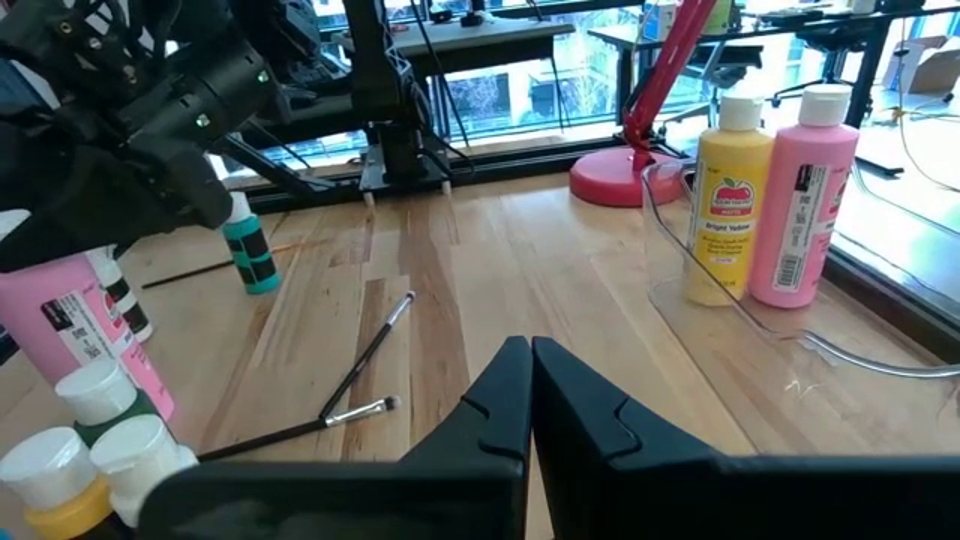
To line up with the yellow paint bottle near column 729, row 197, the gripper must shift right.
